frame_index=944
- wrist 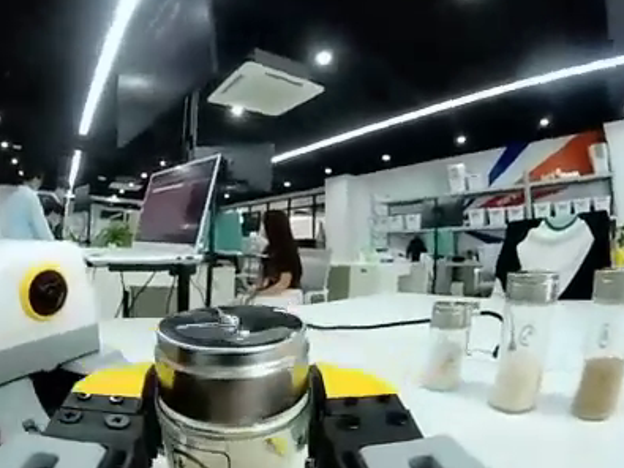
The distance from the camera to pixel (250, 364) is 8 centimeters.
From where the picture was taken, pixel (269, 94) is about 327 centimeters away.
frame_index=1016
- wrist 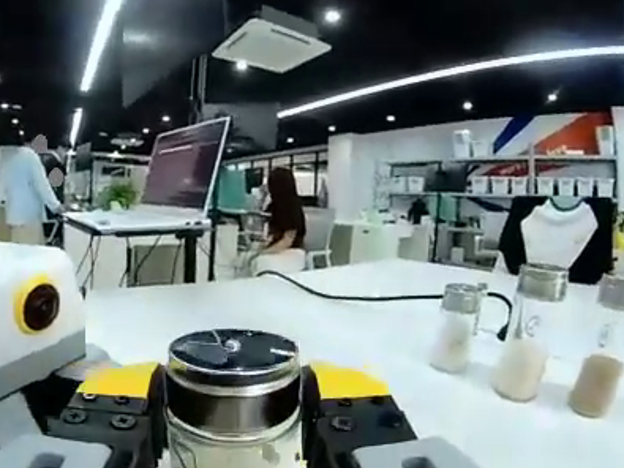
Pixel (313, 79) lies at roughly 442 centimeters from the camera.
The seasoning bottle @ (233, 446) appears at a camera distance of 8 centimeters.
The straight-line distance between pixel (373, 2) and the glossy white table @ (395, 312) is 316 centimeters.
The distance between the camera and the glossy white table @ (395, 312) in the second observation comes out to 54 centimeters.
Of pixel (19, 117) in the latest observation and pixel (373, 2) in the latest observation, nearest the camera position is pixel (373, 2) in the latest observation.
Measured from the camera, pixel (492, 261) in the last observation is 382 centimeters away.
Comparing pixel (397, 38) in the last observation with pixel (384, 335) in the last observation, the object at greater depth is pixel (397, 38) in the last observation.
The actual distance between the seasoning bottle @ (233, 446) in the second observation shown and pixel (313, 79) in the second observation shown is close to 489 centimeters.
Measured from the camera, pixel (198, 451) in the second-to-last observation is 8 centimeters away.
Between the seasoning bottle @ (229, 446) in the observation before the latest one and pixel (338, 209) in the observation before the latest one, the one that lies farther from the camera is pixel (338, 209) in the observation before the latest one.
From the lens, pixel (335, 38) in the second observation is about 333 centimeters away.
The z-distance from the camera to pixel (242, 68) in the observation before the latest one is 276 centimeters.
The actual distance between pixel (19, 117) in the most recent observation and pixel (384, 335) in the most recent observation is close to 659 centimeters.
